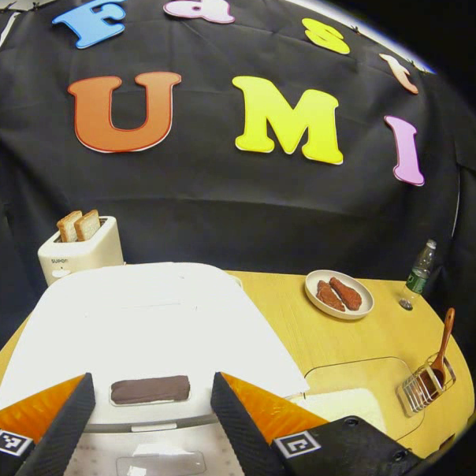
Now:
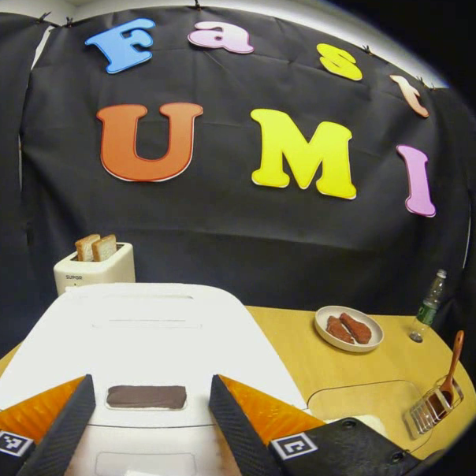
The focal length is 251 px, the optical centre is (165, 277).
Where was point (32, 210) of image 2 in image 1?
[9, 191]
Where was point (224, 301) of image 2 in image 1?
[216, 280]
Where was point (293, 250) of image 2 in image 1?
[280, 215]
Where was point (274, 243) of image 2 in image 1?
[261, 209]
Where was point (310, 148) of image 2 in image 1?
[295, 114]
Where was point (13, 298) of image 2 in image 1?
[2, 283]
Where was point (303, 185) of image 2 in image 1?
[288, 150]
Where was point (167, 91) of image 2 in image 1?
[142, 62]
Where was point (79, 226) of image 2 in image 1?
[59, 204]
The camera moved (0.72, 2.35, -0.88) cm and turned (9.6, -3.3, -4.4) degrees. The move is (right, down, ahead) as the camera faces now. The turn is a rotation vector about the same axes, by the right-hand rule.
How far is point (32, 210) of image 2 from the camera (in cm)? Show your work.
Match in image 1: (9, 191)
Lens distortion: too large to triangulate
Estimated depth ≈ 70.4 cm
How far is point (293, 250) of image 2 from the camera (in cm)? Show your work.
Match in image 1: (280, 215)
Lens distortion: too large to triangulate
Estimated depth ≈ 66.4 cm
